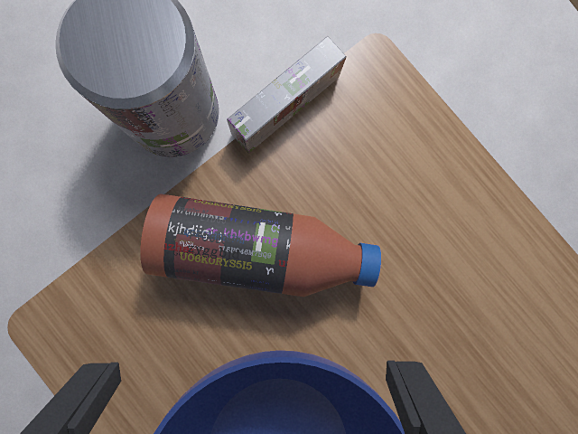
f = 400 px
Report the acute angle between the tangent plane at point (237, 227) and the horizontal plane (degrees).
24

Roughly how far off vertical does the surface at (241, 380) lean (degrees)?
43

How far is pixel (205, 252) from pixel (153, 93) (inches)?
4

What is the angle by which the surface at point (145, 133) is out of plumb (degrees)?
0

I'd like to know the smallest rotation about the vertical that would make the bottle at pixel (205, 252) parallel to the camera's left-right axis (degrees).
8

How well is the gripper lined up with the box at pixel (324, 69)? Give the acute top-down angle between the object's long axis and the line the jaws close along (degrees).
41

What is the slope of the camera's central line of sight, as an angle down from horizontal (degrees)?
84

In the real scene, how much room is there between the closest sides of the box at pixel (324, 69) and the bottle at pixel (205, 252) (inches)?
2

